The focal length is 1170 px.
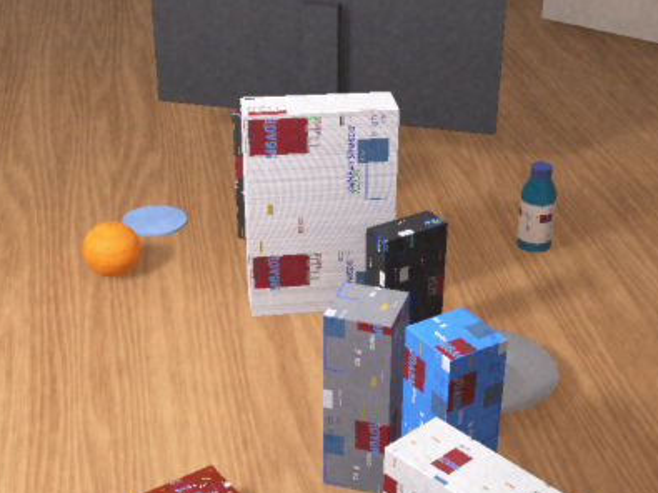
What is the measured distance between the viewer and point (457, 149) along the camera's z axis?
199.6cm

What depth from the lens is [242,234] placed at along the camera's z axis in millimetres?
1701

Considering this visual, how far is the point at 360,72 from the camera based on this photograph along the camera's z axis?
5.975 feet

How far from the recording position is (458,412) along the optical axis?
1.086 meters

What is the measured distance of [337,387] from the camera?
1.159 m

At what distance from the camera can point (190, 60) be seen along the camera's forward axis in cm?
188.0

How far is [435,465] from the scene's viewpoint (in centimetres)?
90.1

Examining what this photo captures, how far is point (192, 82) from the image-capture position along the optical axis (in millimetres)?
1897

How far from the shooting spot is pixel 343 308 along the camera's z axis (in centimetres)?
113.4
